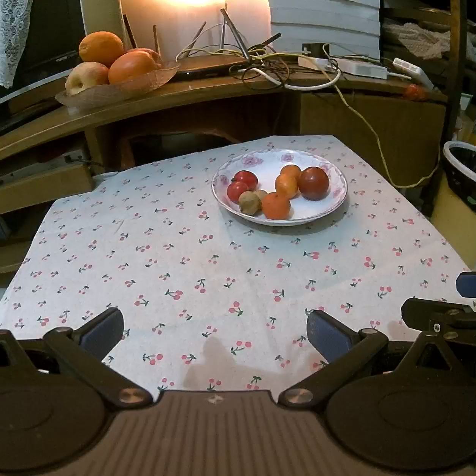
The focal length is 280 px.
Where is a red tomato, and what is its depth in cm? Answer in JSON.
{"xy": [245, 176], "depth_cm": 37.0}
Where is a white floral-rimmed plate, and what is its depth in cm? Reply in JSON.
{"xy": [266, 164], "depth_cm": 41.7}
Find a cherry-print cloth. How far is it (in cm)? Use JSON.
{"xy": [215, 294], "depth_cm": 27.8}
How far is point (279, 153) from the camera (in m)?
0.413
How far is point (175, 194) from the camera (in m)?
0.416
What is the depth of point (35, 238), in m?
0.385
